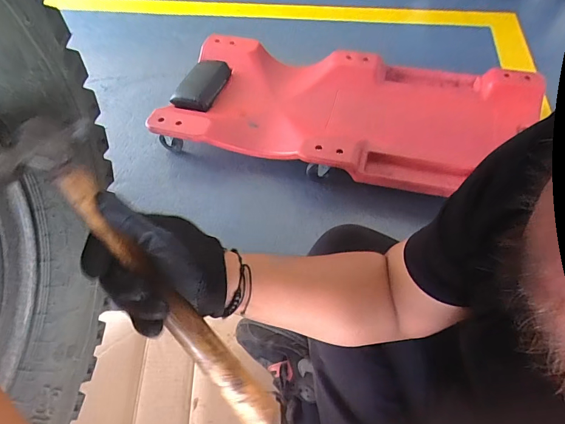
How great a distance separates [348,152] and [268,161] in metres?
0.217

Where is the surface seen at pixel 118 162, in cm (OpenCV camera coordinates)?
(-47.3, -14.2, 106.5)

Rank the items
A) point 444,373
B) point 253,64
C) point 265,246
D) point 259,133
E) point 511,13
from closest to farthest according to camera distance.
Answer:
1. point 444,373
2. point 265,246
3. point 259,133
4. point 253,64
5. point 511,13

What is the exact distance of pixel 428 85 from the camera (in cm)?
106.4

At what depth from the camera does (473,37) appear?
1.333m

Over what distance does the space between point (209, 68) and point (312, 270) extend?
0.879m

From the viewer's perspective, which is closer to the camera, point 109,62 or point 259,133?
point 259,133

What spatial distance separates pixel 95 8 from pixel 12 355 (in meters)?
1.516

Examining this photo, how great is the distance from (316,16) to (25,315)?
4.474 ft

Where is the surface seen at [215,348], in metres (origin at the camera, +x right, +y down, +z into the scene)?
(-0.060, 0.124, 0.336)

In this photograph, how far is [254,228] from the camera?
0.918m

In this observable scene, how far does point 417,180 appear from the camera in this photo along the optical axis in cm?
87.5

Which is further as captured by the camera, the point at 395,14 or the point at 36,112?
the point at 395,14

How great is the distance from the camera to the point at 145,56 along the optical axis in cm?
145.6

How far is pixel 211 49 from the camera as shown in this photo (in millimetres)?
1173

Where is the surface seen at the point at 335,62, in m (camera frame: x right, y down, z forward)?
(0.156, -0.443, 1.096)

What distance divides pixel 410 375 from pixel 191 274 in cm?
41.0

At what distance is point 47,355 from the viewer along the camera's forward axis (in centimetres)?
40.9

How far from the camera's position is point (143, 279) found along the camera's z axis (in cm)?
30.9

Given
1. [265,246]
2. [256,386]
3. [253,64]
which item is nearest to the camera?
[256,386]

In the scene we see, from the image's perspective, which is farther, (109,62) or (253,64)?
(109,62)

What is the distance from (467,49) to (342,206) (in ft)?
3.018

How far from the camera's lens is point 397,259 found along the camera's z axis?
448 millimetres
